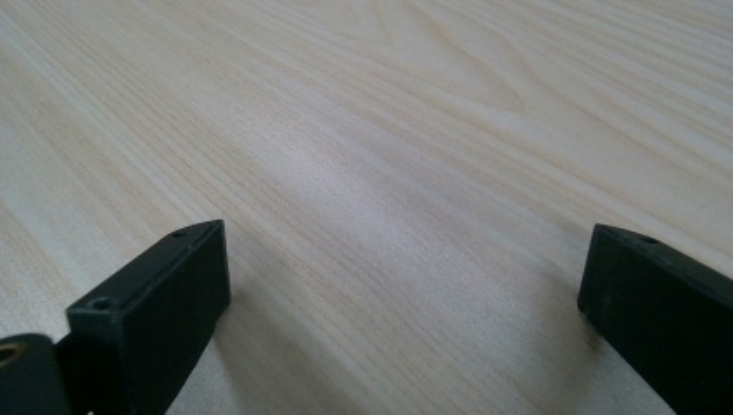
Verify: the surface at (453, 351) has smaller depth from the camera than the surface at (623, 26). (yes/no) yes
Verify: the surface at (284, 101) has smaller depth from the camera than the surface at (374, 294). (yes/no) no
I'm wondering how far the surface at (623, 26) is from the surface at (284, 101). approx. 5.4 in
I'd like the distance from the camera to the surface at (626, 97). approx. 5.2 in
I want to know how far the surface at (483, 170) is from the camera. approx. 4.6 in
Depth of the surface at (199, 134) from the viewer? approx. 4.9 in
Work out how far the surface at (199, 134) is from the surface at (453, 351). approx. 4.0 in
